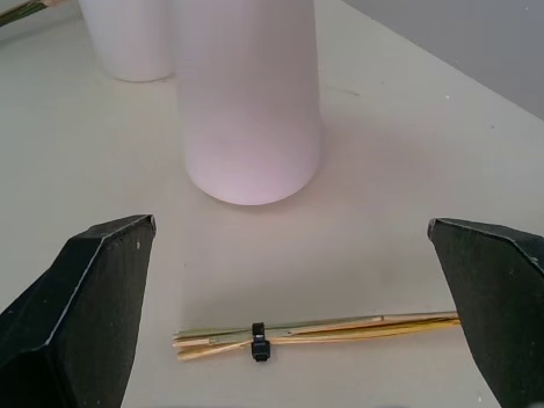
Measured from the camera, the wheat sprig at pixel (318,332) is 20.1 cm away.
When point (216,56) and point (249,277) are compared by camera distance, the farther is point (249,277).
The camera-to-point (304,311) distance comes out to 20.9 cm.
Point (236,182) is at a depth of 23.5 cm.
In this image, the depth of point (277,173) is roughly 23.4 cm.
